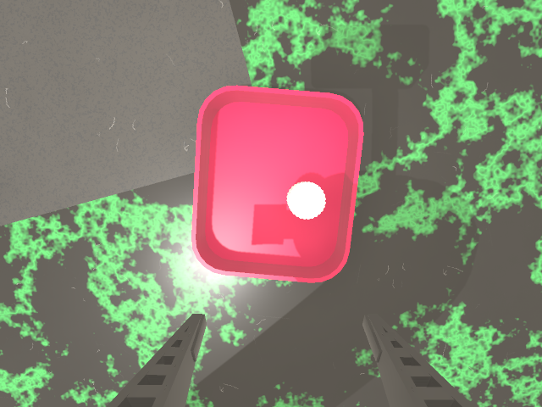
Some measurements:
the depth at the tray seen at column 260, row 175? 170 millimetres from the camera.
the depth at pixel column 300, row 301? 182 millimetres from the camera.
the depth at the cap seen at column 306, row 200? 153 millimetres from the camera.
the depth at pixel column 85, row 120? 171 millimetres from the camera.
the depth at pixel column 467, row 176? 171 millimetres from the camera.
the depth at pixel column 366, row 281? 180 millimetres from the camera.
